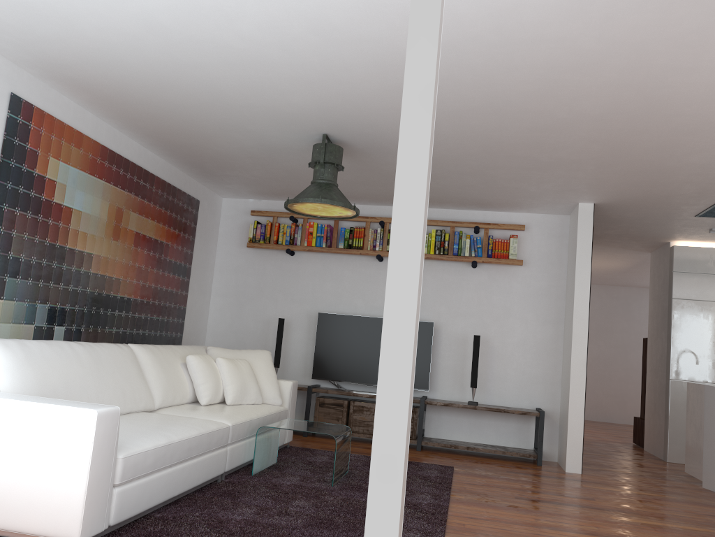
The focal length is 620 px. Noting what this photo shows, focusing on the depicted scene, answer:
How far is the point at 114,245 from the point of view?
200 inches

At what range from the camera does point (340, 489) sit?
406cm

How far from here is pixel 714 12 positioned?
8.69 ft

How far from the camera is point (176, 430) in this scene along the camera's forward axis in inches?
135

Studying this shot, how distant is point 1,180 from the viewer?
3.83 meters

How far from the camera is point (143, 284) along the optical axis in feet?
18.2

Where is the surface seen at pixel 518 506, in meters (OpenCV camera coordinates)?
(1.07, 1.58, 4.13)

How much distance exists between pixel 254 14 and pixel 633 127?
250 centimetres

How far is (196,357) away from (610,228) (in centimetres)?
475

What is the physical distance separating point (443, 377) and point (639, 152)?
9.97 feet

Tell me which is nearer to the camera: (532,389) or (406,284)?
(406,284)

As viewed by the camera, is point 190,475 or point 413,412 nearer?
point 190,475

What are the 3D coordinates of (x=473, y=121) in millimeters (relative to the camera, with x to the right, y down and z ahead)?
(770, -980, 4128)

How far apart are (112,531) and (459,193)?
4.29 meters

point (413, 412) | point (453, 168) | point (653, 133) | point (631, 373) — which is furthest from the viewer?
point (631, 373)

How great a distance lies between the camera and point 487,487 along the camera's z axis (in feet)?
15.2

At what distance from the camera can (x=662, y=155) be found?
14.6 ft

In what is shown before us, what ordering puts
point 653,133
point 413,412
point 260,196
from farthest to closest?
1. point 260,196
2. point 413,412
3. point 653,133

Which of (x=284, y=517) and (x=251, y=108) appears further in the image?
(x=251, y=108)

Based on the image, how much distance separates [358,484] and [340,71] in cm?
271

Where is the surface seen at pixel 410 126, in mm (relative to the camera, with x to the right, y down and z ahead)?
(147, -388, 1701)

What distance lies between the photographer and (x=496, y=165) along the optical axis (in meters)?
5.02

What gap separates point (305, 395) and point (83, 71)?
399 cm
